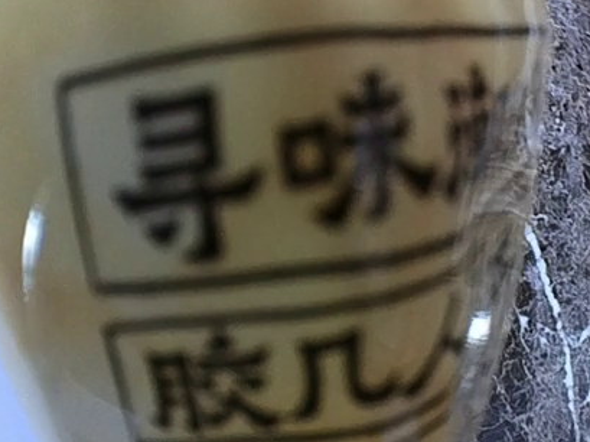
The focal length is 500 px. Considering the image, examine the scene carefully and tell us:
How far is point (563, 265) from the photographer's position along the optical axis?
0.922ft

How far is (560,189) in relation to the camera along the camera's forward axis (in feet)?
0.91

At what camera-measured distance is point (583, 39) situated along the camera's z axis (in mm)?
252

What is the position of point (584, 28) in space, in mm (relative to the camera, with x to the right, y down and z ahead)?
(177, -115, 250)

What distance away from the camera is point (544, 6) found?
0.26 metres

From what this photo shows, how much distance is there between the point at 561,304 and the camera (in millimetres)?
283

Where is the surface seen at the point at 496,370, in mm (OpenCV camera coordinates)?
(142, 107, 321)

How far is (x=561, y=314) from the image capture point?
11.19 inches

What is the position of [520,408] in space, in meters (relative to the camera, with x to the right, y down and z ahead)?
(0.158, 0.134, 0.309)

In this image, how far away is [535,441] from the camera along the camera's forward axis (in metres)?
0.30

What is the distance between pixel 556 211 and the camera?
28.1 centimetres

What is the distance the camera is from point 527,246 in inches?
11.68
